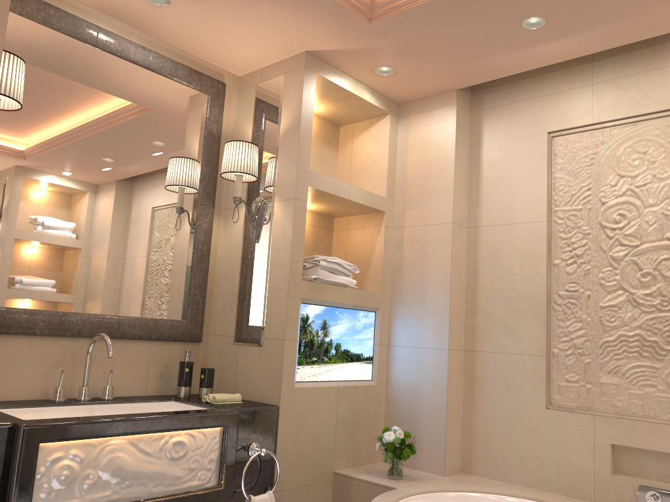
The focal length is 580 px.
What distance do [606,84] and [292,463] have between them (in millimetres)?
2242

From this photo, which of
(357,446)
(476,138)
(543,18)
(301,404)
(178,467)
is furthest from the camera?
(476,138)

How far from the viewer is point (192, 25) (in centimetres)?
258

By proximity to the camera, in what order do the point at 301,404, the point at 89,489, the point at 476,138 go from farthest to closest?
the point at 476,138 → the point at 301,404 → the point at 89,489

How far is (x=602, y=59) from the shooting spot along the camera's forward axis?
272cm

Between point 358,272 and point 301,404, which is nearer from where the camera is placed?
point 301,404

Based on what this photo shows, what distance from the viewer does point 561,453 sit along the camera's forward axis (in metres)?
2.58

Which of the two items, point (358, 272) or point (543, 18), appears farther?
point (358, 272)

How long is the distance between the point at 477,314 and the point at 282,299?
3.37 ft

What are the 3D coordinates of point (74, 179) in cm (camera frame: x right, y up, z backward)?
(-107, 29, -237)

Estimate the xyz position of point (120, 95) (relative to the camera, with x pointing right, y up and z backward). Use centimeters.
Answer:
(-94, 68, -254)

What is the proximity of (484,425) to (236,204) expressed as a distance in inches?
63.1

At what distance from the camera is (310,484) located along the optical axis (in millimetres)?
2622

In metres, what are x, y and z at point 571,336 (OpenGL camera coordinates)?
(1.08, -0.39, -2.65)

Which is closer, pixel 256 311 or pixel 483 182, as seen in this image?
pixel 256 311

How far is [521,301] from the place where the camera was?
2807mm

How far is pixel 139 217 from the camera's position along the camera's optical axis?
2578mm

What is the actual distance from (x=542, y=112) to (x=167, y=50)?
1850mm

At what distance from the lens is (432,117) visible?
124 inches

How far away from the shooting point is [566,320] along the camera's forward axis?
2.68 metres

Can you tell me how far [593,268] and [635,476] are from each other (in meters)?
0.89

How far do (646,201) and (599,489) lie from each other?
125cm

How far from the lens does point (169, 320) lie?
2652mm
